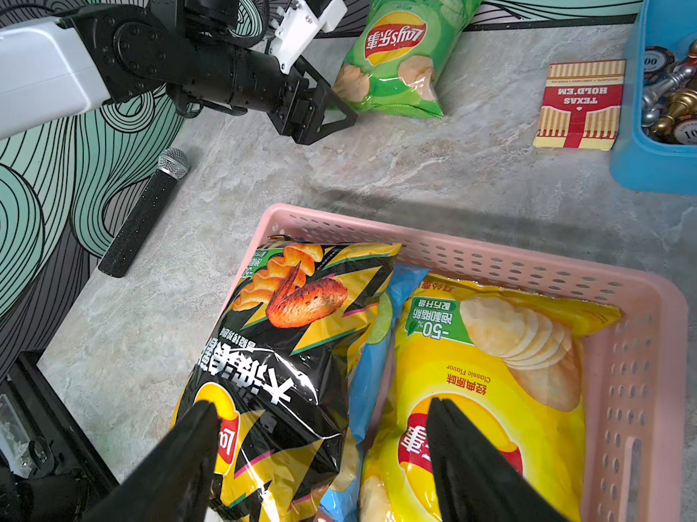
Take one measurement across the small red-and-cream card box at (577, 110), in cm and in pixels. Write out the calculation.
Real size ≈ 9.3 cm
Edges: (574, 148), (583, 62)
Apparent size = √((583 - 574)² + (148 - 62)²) = 86 px
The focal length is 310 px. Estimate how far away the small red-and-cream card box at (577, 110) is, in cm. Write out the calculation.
Depth = focal length · real size / apparent size = 310 · 9.3 / 86 = 33.5 cm
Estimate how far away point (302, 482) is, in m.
0.19
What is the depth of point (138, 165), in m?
0.65
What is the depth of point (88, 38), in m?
0.24
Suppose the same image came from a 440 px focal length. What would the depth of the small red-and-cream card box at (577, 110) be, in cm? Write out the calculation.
Depth = focal length · real size / apparent size = 440 · 9.3 / 86 = 47.6 cm
